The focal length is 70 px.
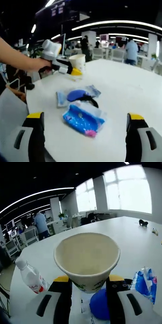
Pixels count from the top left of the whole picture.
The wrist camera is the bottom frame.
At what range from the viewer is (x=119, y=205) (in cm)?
203.3

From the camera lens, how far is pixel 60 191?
3.976 m

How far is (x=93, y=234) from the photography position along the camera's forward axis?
97 millimetres

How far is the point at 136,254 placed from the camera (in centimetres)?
29.9

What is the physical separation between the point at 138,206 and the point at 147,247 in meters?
2.096

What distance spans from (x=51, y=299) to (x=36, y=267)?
1.320ft

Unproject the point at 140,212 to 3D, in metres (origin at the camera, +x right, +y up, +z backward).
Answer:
(1.790, 0.952, -1.451)

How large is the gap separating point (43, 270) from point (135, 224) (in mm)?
1178

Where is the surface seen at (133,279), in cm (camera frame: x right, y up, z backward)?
(17.6, -12.2, -16.8)

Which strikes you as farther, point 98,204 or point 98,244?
point 98,204

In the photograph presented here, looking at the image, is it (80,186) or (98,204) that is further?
(80,186)

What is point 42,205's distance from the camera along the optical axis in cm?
482.4

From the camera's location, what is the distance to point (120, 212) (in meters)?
2.106

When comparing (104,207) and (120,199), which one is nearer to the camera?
(120,199)

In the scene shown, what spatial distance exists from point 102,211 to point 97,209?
0.315 m

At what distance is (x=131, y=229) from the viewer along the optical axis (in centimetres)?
62.8

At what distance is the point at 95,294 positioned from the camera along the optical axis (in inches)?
6.83
